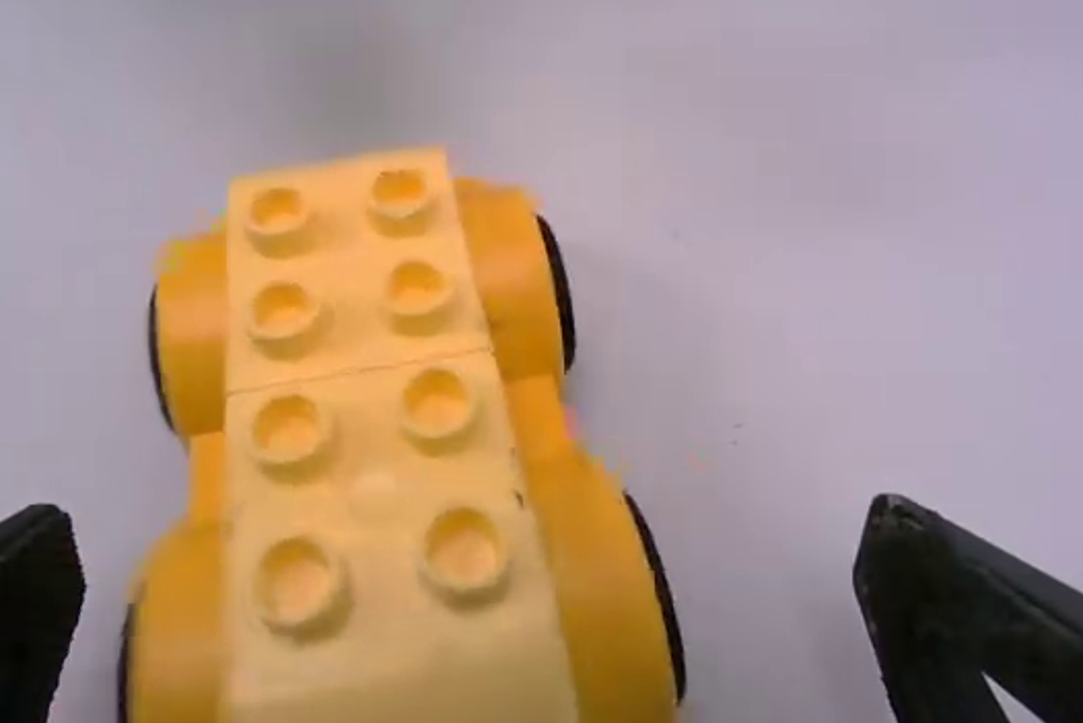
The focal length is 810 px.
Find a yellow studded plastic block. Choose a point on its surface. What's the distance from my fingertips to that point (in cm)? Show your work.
Where the fingertips would meet: at (465, 546), depth: about 9.5 cm
Yellow studded plastic block: at (390, 602), depth: about 7.9 cm
Ahead = object depth - fingertip depth = 7.9 - 9.5 = -1.6 cm
Right of the fingertips: about -0.7 cm
Down from the fingertips: about 0.0 cm
Straight-line distance = sqrt(ahead^2 + right^2 + down^2) = sqrt((-1.6)^2 + (-0.7)^2 + 0.0^2) = 1.7 cm
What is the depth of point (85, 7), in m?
0.219
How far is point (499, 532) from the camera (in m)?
0.081
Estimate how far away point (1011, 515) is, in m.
0.120
